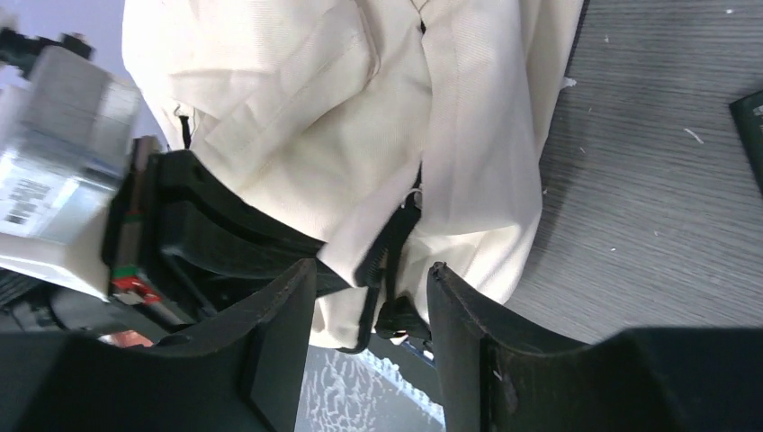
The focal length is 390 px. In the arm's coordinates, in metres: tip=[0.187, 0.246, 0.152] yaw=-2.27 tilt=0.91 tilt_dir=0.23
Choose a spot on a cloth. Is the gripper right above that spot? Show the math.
Cloth: at (329, 96)
Where the gripper would land: (457, 227)
Offset right in the image ≈ -0.085 m
Offset up in the image ≈ 0.056 m
Image right, in the arm's axes = (cos(yaw), sin(yaw)) = (cos(-2.27), sin(-2.27)) = (-0.644, -0.765)
Image up, in the arm's axes = (-sin(yaw), cos(yaw)) = (0.765, -0.644)
Move = offset right × image right + offset up × image up = -0.085 × (-0.644, -0.765) + 0.056 × (0.765, -0.644) = (0.098, 0.029) m
Goal = tip + move = (0.187, 0.246) + (0.098, 0.029) = (0.285, 0.275) m
Length of the move = √(0.098² + 0.029²) = 0.102 m
Lined up (within 0.02 m)? 0.102 ≥ 0.02, so no
